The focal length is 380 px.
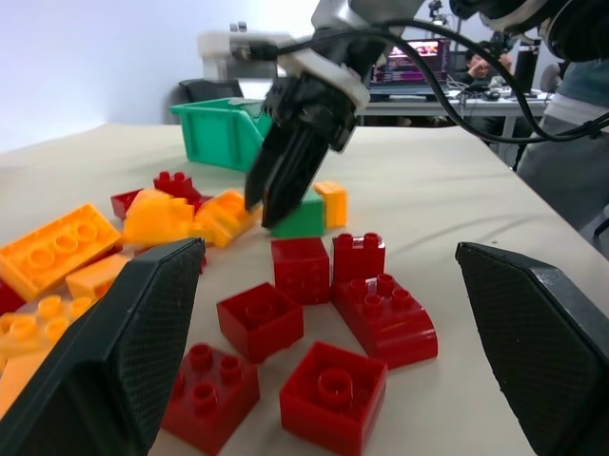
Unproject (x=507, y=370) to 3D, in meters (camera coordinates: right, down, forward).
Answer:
(0.043, 0.030, 0.078)

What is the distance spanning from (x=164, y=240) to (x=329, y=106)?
146 millimetres

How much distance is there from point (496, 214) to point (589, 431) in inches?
11.77

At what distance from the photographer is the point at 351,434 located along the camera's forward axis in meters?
0.123

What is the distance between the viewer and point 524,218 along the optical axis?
0.321m

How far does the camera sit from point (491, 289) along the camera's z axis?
8.6 centimetres

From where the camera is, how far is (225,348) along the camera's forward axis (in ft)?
0.613

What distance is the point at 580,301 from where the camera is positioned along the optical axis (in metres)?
0.067

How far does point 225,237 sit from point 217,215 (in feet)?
0.061

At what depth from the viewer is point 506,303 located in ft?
0.261

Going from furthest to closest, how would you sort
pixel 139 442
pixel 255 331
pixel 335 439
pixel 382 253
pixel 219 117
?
pixel 219 117
pixel 382 253
pixel 255 331
pixel 335 439
pixel 139 442

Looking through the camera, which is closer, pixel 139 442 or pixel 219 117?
pixel 139 442

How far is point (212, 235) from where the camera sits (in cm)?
27.8

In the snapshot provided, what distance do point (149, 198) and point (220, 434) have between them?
17.8 centimetres

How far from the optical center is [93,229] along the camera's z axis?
24.0 cm

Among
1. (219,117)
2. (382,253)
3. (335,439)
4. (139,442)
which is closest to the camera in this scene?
(139,442)

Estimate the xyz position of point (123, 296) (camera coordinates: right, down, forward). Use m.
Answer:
(-0.032, 0.012, 0.066)

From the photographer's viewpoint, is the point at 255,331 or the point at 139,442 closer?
the point at 139,442

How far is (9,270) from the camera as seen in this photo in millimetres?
199

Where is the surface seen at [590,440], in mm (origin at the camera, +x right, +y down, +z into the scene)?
(47, 35, 61)

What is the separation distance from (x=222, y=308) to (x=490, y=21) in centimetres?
27.5

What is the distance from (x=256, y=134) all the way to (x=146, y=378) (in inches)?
15.96

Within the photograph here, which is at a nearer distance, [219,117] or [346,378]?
[346,378]
